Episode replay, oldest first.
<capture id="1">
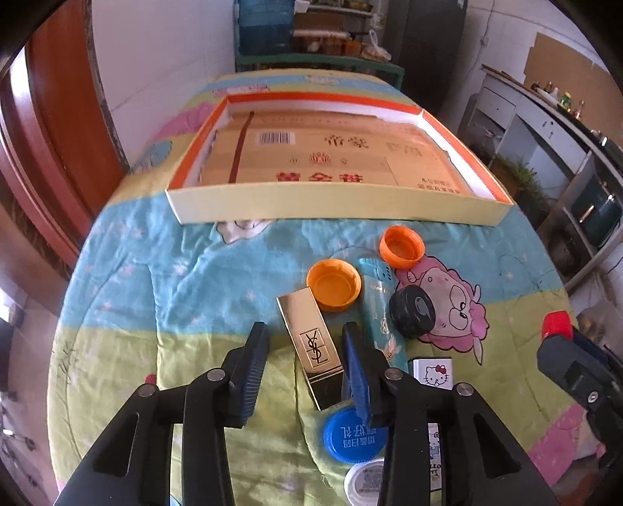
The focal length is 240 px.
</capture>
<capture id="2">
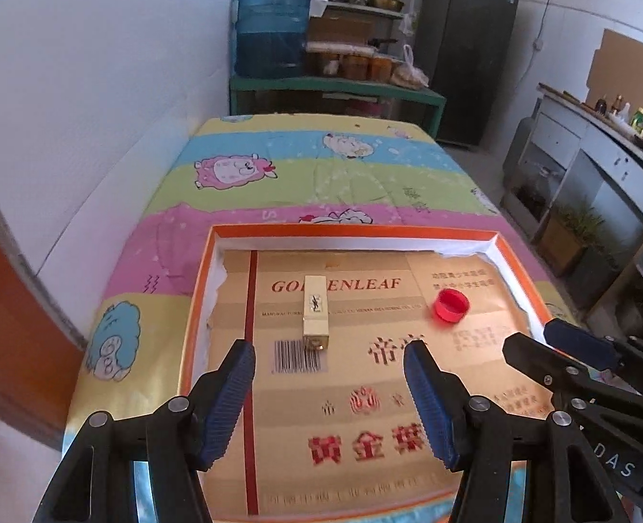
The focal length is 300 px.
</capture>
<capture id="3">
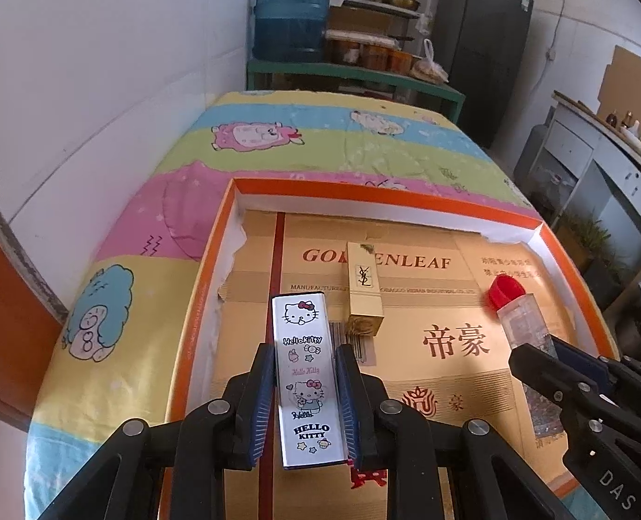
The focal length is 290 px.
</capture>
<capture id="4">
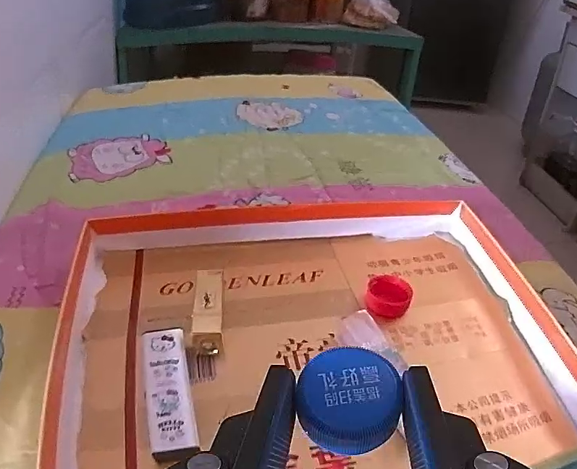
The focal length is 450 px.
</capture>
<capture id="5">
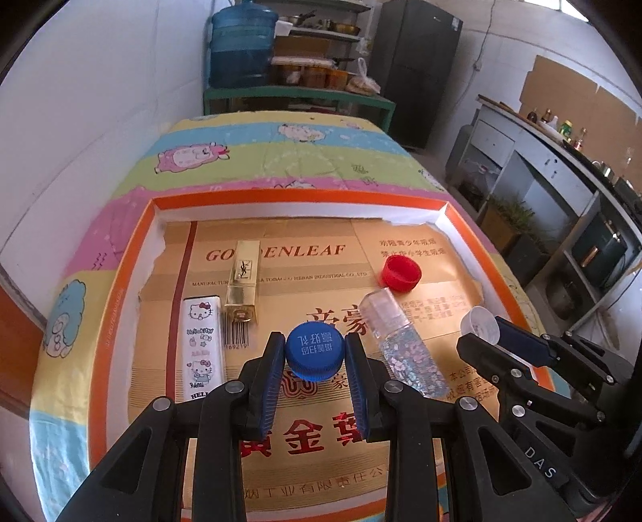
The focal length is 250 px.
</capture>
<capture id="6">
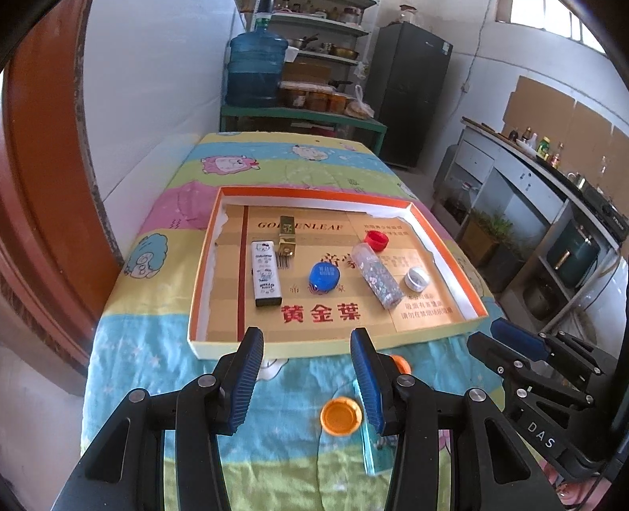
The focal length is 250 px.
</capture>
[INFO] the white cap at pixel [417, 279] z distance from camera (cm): 27.9
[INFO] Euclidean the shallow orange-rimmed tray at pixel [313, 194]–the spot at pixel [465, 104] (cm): 230.3
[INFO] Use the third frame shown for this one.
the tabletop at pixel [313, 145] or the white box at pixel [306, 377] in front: white box
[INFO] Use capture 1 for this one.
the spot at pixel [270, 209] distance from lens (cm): 16.1
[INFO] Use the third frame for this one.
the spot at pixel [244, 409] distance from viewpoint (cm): 7.7
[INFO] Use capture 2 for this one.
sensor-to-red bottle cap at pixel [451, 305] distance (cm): 23.9
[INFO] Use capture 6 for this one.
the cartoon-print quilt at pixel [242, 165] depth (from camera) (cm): 45.3
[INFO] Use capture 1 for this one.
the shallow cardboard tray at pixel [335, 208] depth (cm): 16.4
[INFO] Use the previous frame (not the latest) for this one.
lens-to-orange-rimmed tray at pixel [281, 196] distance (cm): 20.5
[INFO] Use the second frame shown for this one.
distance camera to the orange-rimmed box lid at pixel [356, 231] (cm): 27.1
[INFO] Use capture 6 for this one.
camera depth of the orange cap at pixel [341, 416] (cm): 15.4
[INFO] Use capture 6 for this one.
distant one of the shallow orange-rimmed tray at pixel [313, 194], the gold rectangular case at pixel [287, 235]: shallow orange-rimmed tray
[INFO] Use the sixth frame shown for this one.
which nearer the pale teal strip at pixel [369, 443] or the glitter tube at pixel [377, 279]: pale teal strip
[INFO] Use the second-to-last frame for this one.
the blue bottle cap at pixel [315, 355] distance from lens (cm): 11.1
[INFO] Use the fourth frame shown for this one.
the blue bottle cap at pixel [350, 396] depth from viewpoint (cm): 10.9
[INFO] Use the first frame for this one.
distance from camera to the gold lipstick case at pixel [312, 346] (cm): 10.7
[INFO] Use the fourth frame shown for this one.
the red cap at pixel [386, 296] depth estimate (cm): 29.2
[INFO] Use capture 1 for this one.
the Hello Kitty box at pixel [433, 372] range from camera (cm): 10.5
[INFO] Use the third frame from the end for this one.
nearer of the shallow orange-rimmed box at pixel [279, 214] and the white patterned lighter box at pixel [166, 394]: white patterned lighter box
